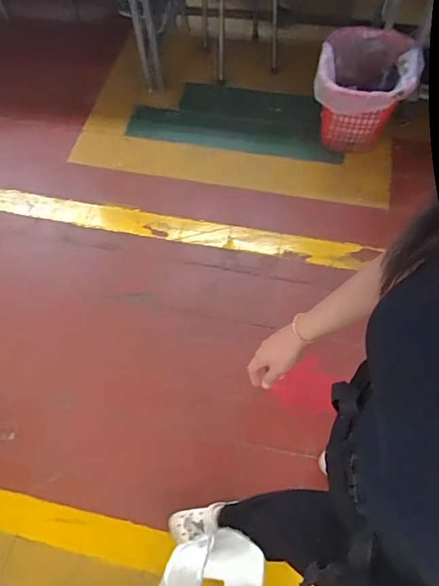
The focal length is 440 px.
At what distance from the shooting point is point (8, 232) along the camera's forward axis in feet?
5.654

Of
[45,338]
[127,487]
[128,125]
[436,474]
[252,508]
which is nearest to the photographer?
[436,474]

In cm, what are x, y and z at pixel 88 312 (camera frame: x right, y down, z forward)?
(-48.0, 7.1, 160.4)

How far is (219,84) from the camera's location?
6.696ft

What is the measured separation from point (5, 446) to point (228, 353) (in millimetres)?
782

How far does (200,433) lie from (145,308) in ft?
1.583

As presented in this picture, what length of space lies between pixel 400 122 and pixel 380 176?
0.776 feet

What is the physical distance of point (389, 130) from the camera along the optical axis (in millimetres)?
1741

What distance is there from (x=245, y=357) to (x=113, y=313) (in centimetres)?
50.6

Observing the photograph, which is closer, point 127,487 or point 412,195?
point 127,487

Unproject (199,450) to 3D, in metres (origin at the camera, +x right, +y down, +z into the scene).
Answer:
(-0.065, 0.508, 1.419)

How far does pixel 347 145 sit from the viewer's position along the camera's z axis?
1.799 m

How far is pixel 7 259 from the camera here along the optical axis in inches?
66.99

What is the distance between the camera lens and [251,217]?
6.124 feet

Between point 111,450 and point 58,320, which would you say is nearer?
point 111,450

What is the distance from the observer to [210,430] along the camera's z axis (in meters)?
1.445

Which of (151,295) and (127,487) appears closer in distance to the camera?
(127,487)

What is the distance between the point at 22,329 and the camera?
1.617 m

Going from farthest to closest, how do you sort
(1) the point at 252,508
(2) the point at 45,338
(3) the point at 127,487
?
(2) the point at 45,338, (3) the point at 127,487, (1) the point at 252,508

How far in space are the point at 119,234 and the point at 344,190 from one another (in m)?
0.924

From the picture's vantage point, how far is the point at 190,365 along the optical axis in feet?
5.134

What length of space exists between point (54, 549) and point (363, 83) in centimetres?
191.4

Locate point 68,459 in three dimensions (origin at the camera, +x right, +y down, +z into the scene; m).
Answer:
(-0.471, 0.520, 1.377)
